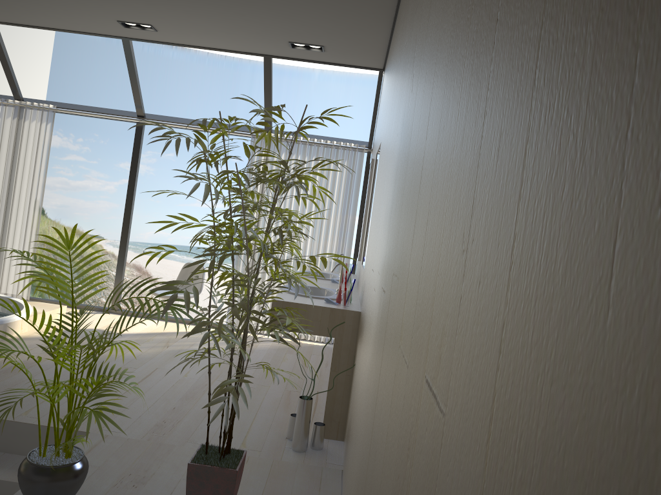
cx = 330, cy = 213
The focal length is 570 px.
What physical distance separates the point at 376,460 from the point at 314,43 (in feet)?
13.3

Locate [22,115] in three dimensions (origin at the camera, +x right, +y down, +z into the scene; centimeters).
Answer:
(-326, -104, 604)

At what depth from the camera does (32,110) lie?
5.99 m

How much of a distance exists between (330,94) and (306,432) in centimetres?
1396

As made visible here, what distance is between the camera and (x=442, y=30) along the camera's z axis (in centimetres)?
118

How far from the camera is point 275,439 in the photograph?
3.27m

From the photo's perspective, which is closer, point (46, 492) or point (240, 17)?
point (46, 492)

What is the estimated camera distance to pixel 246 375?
2167 mm

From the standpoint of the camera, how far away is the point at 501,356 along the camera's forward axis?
0.47 metres

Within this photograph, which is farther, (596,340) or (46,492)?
(46,492)

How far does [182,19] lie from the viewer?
4670 millimetres

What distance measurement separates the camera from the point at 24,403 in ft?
10.8

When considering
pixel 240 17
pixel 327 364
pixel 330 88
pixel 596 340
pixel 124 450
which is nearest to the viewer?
pixel 596 340

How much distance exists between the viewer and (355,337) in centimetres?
339

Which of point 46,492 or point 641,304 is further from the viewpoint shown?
point 46,492

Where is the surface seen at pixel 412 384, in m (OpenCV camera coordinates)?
(0.13, 0.28, 0.94)

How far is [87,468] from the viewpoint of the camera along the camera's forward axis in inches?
91.2

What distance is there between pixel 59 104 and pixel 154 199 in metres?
9.95

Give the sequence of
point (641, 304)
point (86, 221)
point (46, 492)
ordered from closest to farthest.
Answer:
point (641, 304)
point (46, 492)
point (86, 221)

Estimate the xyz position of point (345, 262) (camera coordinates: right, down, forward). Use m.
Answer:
(0.16, 0.51, 5.91)

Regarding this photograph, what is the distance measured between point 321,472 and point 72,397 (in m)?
1.31

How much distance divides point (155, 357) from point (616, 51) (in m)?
4.74

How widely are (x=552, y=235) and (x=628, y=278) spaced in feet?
0.37
